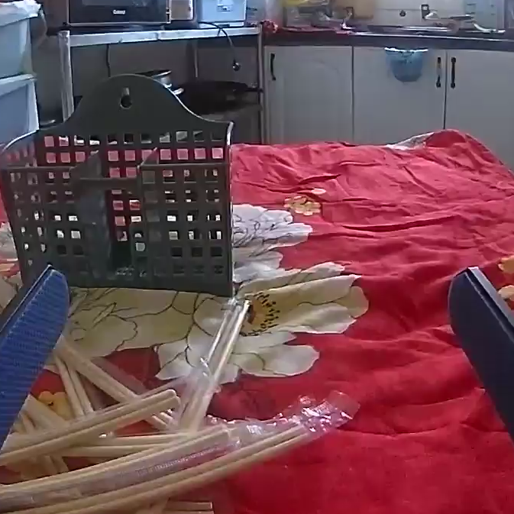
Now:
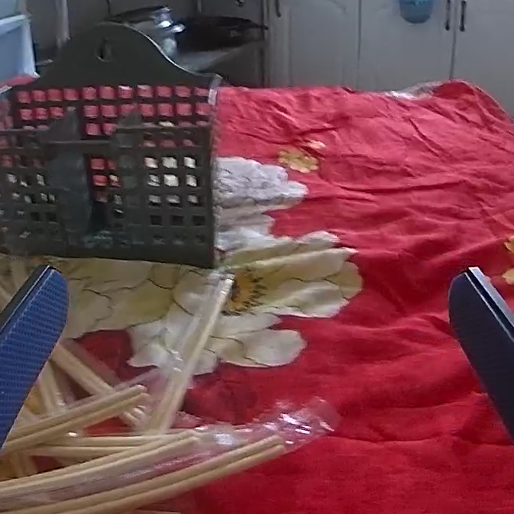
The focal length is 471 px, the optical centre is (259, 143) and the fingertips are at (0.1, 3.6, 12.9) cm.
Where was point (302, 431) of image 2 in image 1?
[324, 421]
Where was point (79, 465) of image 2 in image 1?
[111, 461]
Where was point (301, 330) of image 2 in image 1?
[315, 344]
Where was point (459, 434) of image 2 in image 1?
[468, 423]
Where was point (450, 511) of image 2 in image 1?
[466, 488]
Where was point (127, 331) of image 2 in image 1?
[153, 349]
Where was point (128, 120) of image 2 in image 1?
[149, 161]
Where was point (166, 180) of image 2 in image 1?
[186, 215]
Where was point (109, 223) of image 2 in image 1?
[131, 258]
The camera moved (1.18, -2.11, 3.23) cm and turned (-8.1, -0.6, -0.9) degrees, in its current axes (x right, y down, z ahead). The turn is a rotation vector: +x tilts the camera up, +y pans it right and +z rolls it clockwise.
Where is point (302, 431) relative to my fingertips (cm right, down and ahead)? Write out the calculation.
In image 1: (324, 421)
Lens distortion: significant, but it mostly cancels in the depth
Corrected for the turn = (324, 421) rotated by (8.1, 0.6, 0.9) degrees = (321, 339)
Parallax in y = 339 − 431 = -92 px
Pixels from centre = 339 − 143 = 196 px
Depth = (focal length × move down − pixels from centre × move ahead) / parallax = (471 × (-2.11) − 196 × 3.23) / (-92) = (-993.81 − 633.08) / (-92) = -1626.89 / (-92) = 17.7 cm
Right of the camera ≈ 1.9 cm
Down from the camera ≈ 12.6 cm
From the fingertips = (right, down, depth) − fingertips = (1.9, 12.6, 17.7) − (0.1, 3.6, 12.9) = (1.8, 9.0, 4.8) cm
Is that point where the fingertips would close? no
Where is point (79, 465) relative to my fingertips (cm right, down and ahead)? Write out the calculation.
In image 1: (111, 461)
Lens distortion: too large to triangulate
Estimated depth ≈ 15.3 cm
Right of the camera ≈ -7.6 cm
Down from the camera ≈ 13.6 cm
From the fingertips = (right, down, depth) − fingertips = (-7.6, 13.6, 15.3) − (0.1, 3.6, 12.9) = (-7.7, 10.0, 2.4) cm
Is that point where the fingertips would close? no
